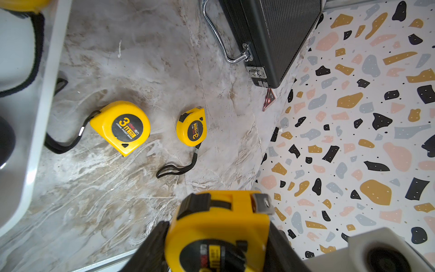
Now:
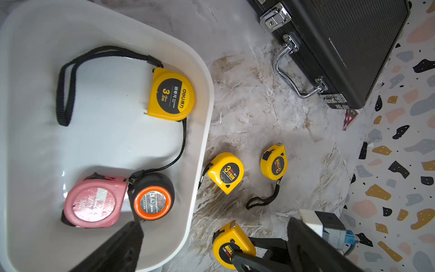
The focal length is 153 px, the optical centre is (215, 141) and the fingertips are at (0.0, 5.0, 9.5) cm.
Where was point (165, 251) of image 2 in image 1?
out of view
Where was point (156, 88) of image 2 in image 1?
out of view
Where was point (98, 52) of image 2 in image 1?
out of view
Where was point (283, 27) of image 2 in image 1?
out of view
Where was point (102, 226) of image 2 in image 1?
out of view
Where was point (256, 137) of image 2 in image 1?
[173, 93]
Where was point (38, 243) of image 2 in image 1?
out of view
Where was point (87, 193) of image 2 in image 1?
out of view
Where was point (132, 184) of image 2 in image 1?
out of view
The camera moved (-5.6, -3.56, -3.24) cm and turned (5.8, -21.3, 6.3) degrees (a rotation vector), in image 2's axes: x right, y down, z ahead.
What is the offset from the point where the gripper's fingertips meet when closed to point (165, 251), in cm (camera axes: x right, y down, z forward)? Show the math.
Match in image 1: out of view, so can't triangulate
Estimated depth ~ 19.7 cm
Right of the camera ~ -6.4 cm
Down from the camera ~ 13.3 cm
Offset = (right, down, depth) - fingertips = (-6.4, 13.3, 19.7) - (0.0, 5.0, 9.5) = (-6.4, 8.3, 10.2) cm
Between the fingers? no
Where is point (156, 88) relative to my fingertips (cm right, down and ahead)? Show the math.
Match in image 1: out of view, so can't triangulate
Estimated depth ~ 18.0 cm
Right of the camera ~ -6.9 cm
Down from the camera ~ -5.8 cm
Offset = (right, down, depth) - fingertips = (-6.9, -5.8, 18.0) - (0.0, 5.0, 9.5) = (-6.9, -10.8, 8.5) cm
Between the fingers? no
